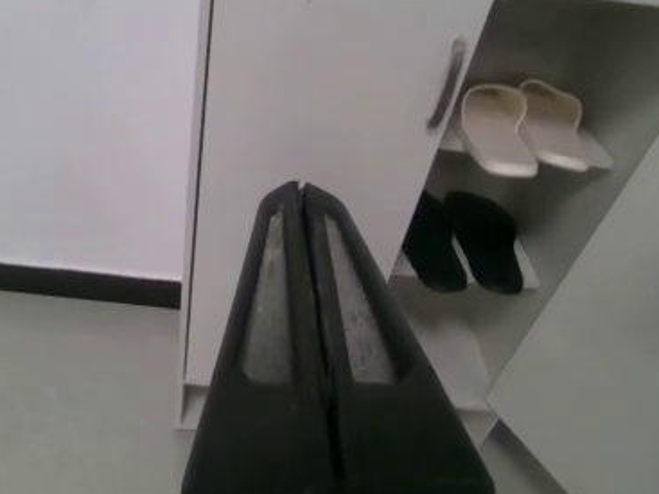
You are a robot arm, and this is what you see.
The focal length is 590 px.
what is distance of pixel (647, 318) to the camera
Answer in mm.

roughly 658 mm

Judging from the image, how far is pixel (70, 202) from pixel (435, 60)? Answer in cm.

roughly 61.5 cm

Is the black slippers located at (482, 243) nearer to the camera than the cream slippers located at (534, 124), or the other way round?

the cream slippers

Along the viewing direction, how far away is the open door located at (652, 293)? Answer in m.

roughly 0.648 m

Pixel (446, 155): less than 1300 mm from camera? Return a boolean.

true

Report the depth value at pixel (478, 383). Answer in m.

roughly 0.914 m

